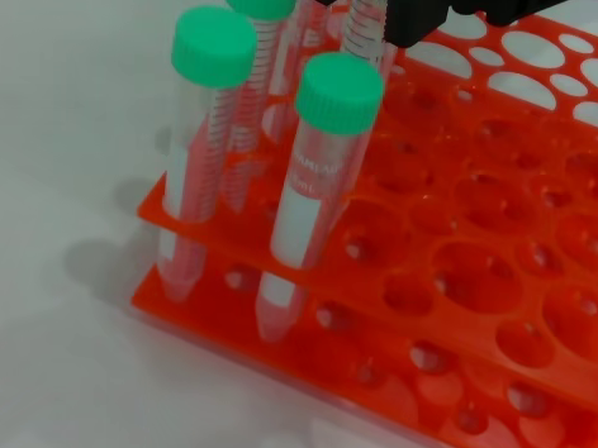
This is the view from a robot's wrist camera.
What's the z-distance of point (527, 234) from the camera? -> 26 centimetres
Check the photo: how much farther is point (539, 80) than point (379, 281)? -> 10 centimetres
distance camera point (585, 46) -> 38 centimetres
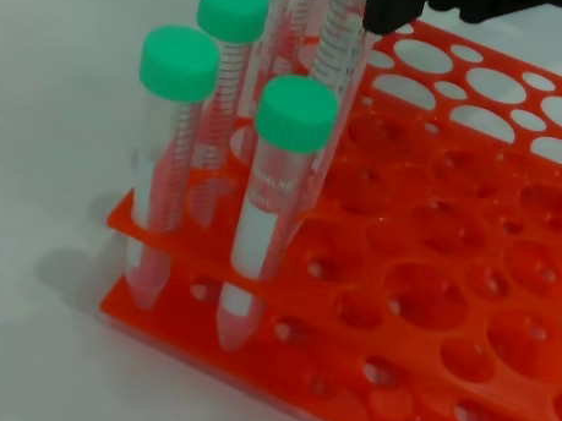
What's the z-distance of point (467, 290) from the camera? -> 25 centimetres
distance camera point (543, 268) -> 29 centimetres
